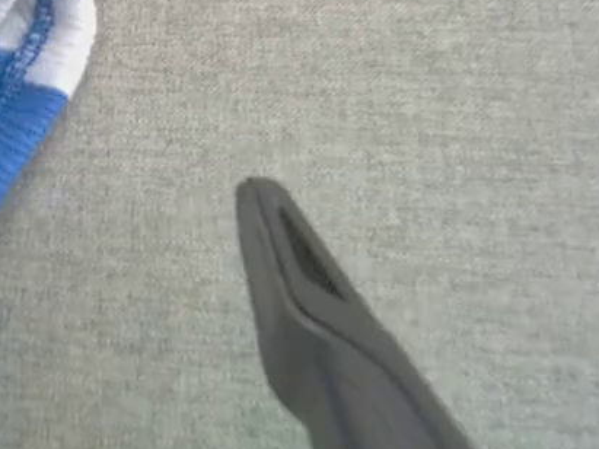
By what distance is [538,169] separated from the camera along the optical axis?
0.156 m

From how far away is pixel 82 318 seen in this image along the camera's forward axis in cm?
13.9

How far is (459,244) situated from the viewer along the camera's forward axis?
0.496ft

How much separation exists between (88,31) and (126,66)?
0.038ft

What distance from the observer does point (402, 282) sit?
0.148 meters

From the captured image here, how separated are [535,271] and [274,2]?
0.233 feet

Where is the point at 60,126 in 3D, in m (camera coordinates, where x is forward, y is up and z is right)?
(0.144, 0.020, -0.048)

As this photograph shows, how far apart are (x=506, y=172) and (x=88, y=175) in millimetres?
80

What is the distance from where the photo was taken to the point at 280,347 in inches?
3.58

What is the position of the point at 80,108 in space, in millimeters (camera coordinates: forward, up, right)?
(146, 24, -44)

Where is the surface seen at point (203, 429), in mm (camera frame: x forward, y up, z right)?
(140, -38, -18)

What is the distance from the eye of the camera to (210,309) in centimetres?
14.3

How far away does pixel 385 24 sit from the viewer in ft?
0.516

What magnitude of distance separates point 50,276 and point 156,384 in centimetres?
2.9

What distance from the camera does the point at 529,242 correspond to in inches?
6.03

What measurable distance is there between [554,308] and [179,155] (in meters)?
0.072

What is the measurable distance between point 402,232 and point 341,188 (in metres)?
0.013

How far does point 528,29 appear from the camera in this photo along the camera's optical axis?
0.528ft
